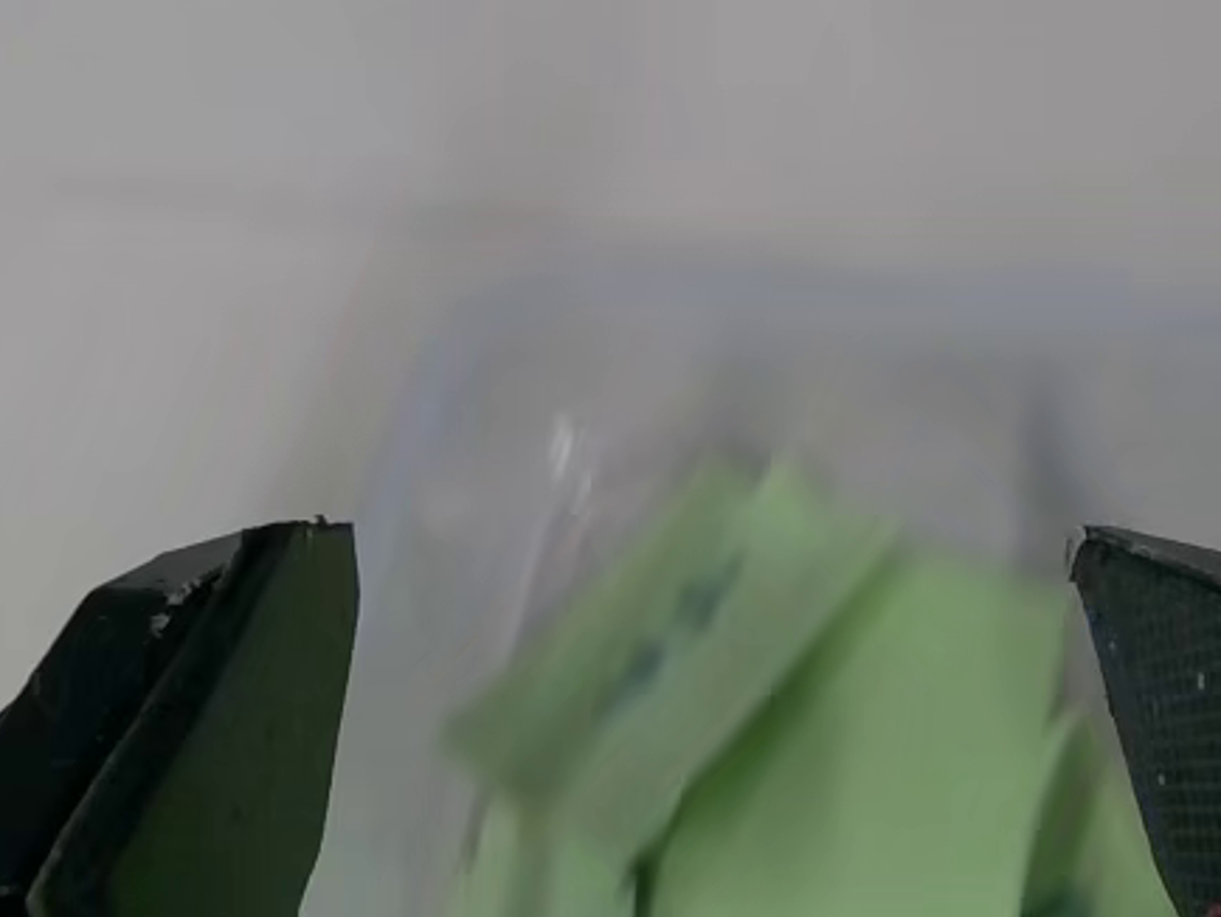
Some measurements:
Depth estimate for the green note near (611, 710), please. -> 19.7 centimetres
What is the true length of the green note near (611, 710), not its size in pixels? -> 8.2 centimetres
